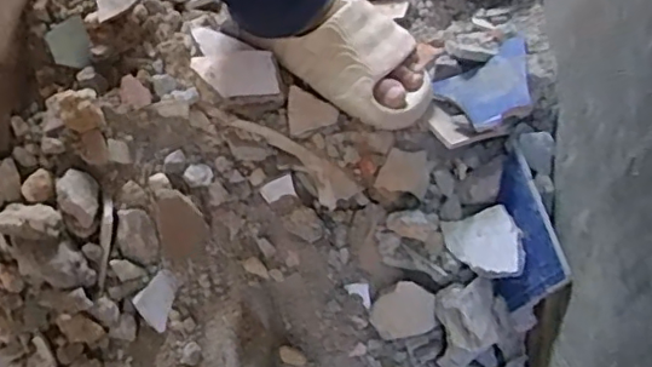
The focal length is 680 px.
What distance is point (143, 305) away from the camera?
75.3 cm

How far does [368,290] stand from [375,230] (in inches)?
2.72

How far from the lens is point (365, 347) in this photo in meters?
0.786

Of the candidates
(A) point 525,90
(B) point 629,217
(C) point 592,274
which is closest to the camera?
(B) point 629,217

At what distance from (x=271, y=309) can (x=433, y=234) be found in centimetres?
20.7

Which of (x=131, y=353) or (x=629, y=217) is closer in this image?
(x=629, y=217)

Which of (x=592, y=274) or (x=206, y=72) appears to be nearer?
(x=592, y=274)

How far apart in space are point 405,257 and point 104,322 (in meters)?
0.339

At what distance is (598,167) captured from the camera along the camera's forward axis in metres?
0.614

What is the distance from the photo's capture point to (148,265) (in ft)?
2.494

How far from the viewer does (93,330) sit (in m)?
0.735

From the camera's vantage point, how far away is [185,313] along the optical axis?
2.539 ft

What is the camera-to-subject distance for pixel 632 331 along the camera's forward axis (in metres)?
0.497

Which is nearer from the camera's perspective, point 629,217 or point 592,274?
point 629,217

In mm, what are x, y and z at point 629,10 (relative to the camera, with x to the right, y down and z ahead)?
(254, -145, 577)

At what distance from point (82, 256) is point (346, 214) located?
0.976 feet

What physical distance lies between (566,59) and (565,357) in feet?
1.048

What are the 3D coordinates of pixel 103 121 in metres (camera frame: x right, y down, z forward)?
(-0.250, -0.069, 0.762)

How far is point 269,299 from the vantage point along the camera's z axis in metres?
0.795

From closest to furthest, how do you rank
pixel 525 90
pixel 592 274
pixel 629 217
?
pixel 629 217
pixel 592 274
pixel 525 90

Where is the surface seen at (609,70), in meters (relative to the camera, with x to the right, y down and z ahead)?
(0.249, -0.099, 0.608)

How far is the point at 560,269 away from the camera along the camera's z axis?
0.663m

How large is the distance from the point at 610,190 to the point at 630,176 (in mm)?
42
